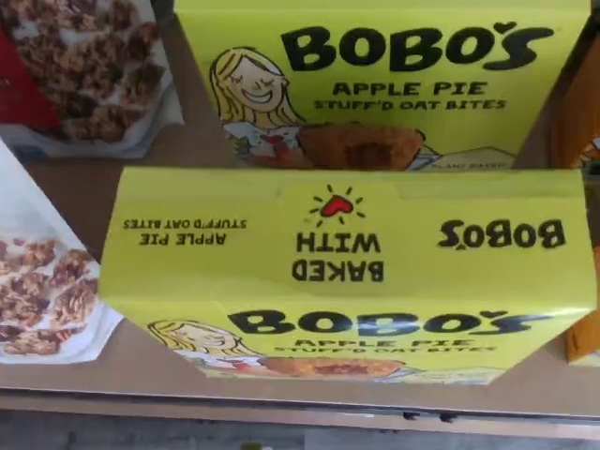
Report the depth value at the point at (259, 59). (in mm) 239 mm
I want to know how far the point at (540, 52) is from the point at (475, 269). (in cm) 10.5 cm
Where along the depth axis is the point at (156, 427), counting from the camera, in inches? 40.0 in
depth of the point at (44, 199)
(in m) 0.219 m
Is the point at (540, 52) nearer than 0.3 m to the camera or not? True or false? True
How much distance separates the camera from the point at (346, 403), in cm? 31.1 cm
